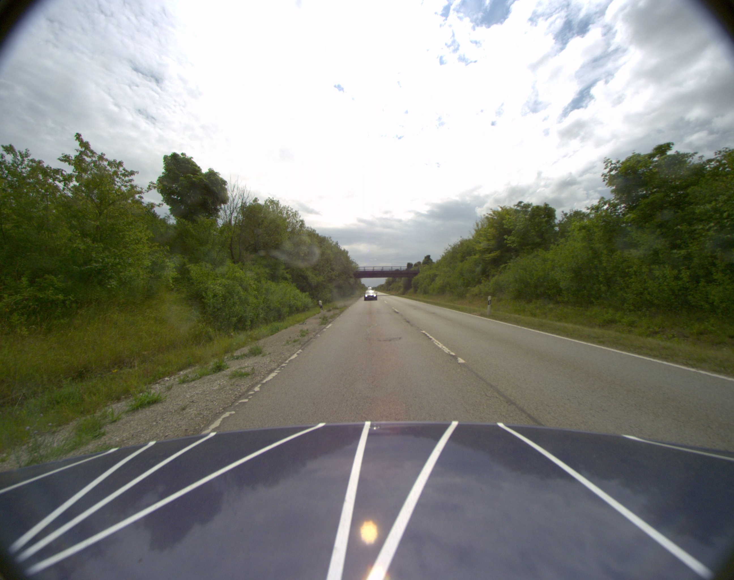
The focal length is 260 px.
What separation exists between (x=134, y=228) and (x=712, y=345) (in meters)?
17.0

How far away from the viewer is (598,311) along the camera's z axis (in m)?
11.0

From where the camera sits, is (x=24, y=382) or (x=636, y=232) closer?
(x=24, y=382)

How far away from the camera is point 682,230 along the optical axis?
950 cm

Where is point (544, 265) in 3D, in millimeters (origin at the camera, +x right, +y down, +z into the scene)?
(10801, -1658, 15791)

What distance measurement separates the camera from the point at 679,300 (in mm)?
8187

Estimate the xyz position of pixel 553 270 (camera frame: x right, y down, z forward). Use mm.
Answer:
(10471, -1241, 14592)

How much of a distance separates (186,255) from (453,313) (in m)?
17.0

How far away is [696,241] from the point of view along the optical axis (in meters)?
8.69

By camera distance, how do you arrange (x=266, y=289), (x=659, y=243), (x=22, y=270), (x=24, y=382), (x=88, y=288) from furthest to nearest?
1. (x=266, y=289)
2. (x=659, y=243)
3. (x=88, y=288)
4. (x=22, y=270)
5. (x=24, y=382)

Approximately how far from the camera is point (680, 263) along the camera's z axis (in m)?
8.59

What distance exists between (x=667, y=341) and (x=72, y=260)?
18029 millimetres

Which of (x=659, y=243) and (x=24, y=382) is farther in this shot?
(x=659, y=243)

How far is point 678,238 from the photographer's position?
9.51 metres

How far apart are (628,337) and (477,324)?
4869 mm

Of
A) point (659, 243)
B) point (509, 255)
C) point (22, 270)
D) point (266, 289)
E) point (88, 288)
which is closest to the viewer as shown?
point (22, 270)

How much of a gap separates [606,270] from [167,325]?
16599 millimetres

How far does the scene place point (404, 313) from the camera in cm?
1794

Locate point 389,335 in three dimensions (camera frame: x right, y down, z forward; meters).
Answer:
(0.78, 1.55, 9.42)

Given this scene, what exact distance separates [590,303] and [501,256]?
14974 millimetres

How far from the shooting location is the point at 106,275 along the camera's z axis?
8161 millimetres

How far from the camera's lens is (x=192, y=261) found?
41.7 feet

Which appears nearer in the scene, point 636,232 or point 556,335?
point 556,335
